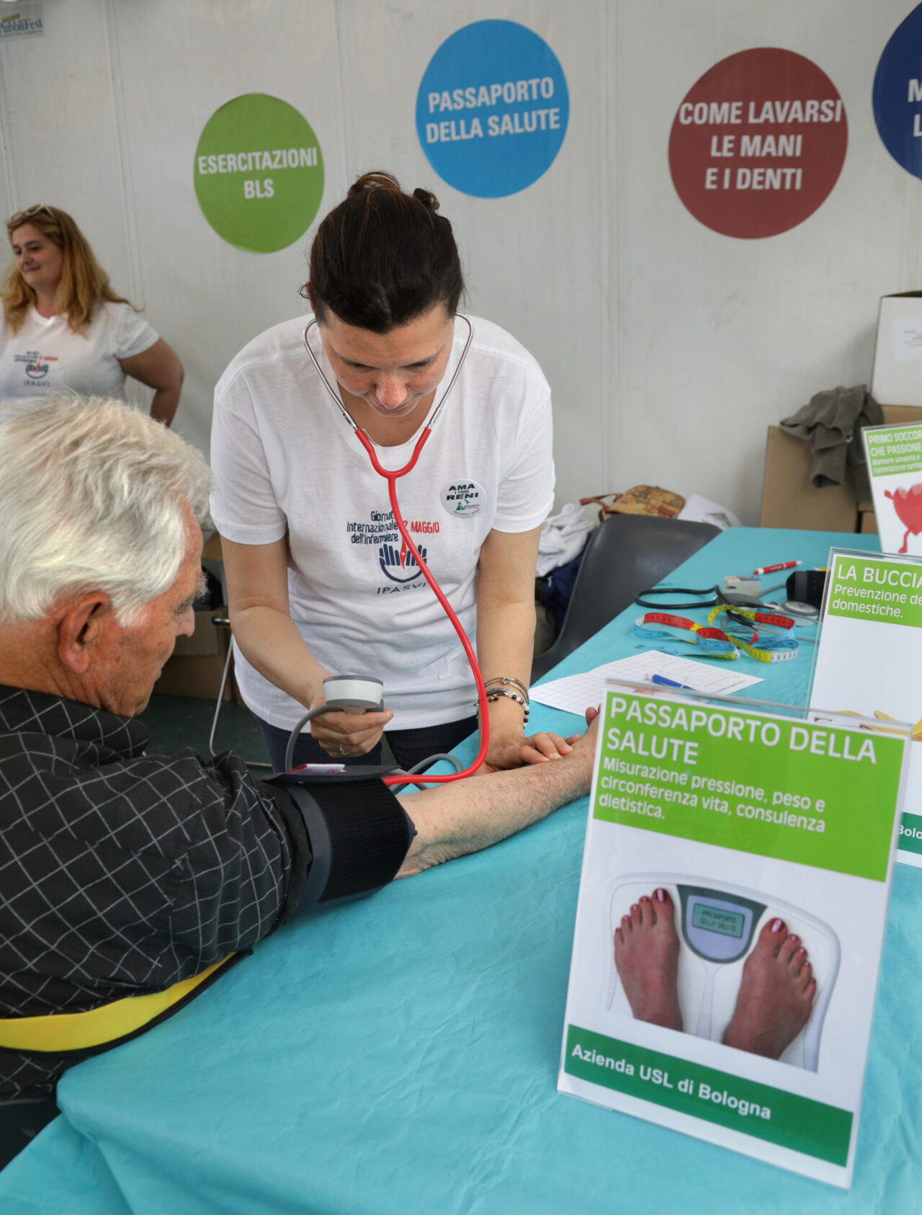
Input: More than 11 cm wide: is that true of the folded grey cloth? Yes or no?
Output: yes
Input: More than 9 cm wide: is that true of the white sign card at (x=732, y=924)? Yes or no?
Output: yes
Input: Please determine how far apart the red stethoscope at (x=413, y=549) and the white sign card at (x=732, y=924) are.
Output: approximately 64 cm
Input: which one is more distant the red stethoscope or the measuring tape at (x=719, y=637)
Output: the measuring tape
